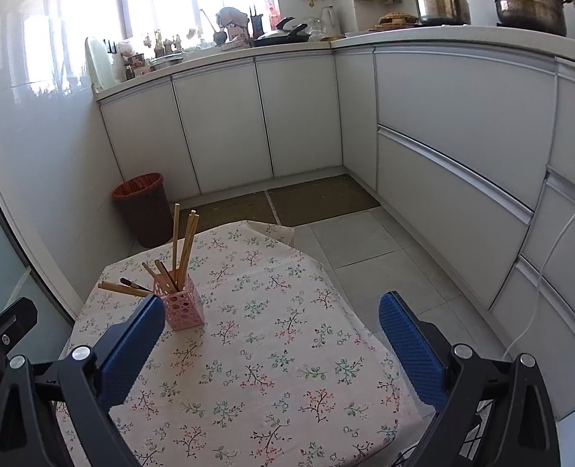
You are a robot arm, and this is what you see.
[request] distance the spot at [67, 180] and the spot at [410, 136]
1) 180.6 cm 2) 122.3 cm
[reply] 2
[request] which is deeper the spot at [452, 269] or the spot at [110, 318]
1) the spot at [110, 318] 2) the spot at [452, 269]
[reply] 2
[request] What's the range from the camera to the spot at [410, 136]?
1) 48.8 cm 2) 79.1 cm
[reply] 2
[request] does the spot at [67, 180] sit closer to the lens than the spot at [188, 355] does
1) Yes 2) No
[reply] 2
